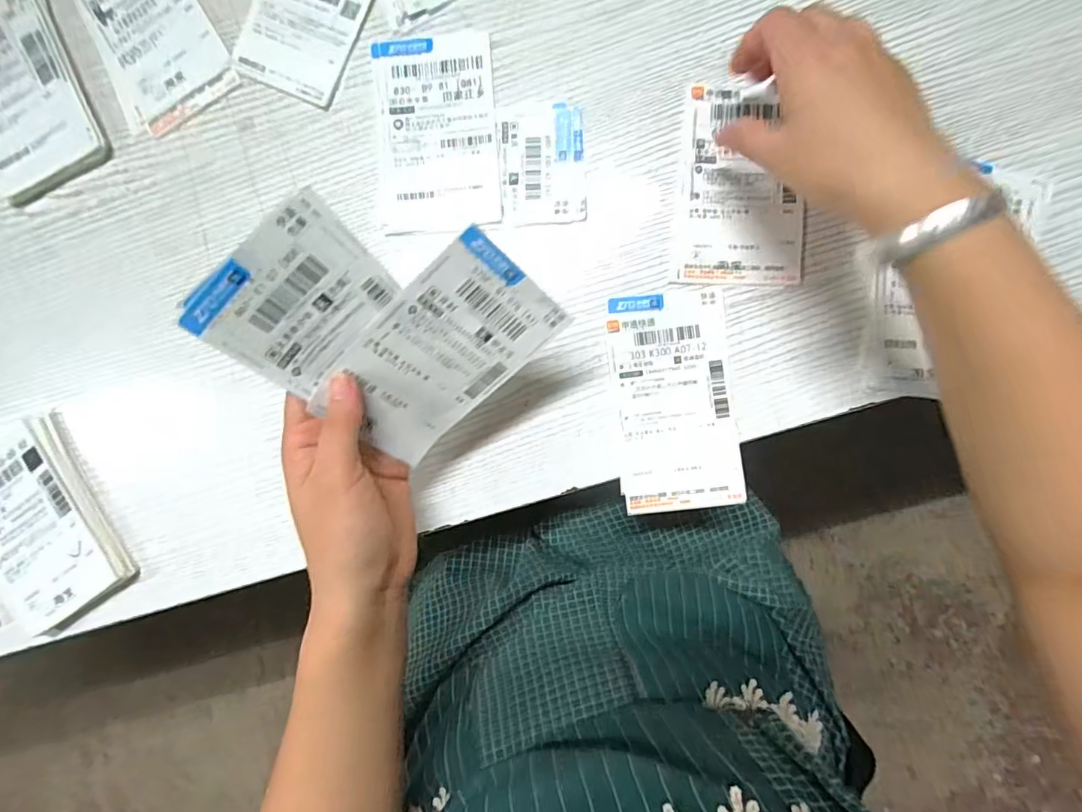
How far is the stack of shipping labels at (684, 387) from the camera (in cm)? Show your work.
Opposite edges: (659, 294), (686, 510)
True span ≈ 14.2 cm
Span in the image = √((686 - 659)² + (510 - 294)²) = 218 px
Focal length ≈ 520 px
Distance = focal length × true span / span in the image = 520 × 14.2 / 218 = 33.9 cm
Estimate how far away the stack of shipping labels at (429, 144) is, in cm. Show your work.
Opposite edges: (429, 37), (442, 232)
True span ≈ 13.2 cm
Span in the image = √((442 - 429)² + (232 - 37)²) = 195 px
Distance = focal length × true span / span in the image = 520 × 13.2 / 195 = 35.2 cm
